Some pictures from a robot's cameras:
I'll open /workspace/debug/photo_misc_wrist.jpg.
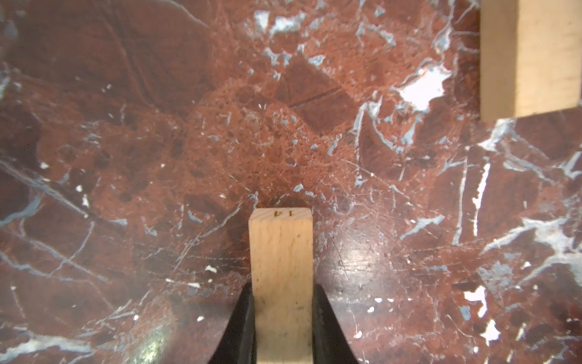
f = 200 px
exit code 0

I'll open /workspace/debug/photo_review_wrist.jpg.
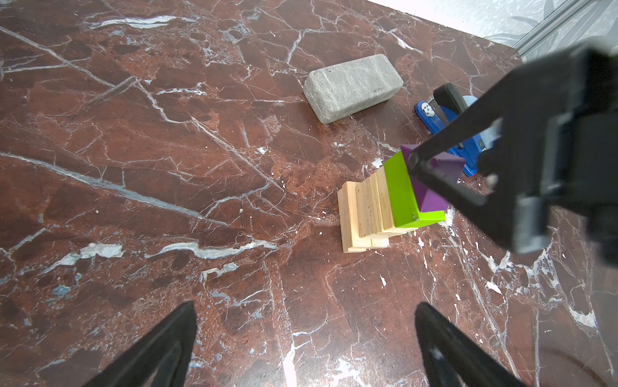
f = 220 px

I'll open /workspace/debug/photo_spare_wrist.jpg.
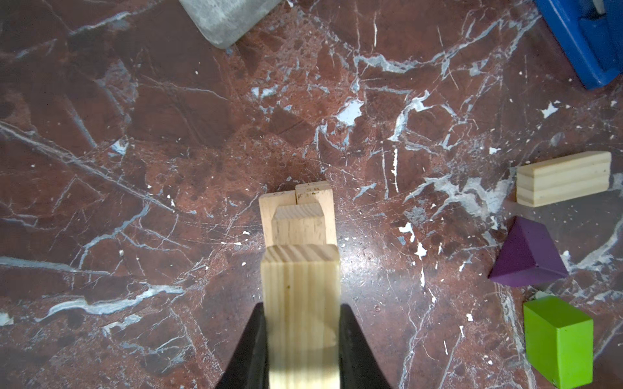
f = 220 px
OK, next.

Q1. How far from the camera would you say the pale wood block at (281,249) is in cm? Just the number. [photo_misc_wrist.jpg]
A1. 8.0

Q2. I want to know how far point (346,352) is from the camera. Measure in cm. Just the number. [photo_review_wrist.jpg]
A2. 23.4

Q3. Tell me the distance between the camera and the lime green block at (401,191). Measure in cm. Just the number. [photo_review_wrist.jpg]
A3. 19.1

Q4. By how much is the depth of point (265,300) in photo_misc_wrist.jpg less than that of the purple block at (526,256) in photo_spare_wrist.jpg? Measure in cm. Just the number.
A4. 8.8

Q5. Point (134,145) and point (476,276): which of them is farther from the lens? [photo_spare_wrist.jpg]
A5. point (476,276)

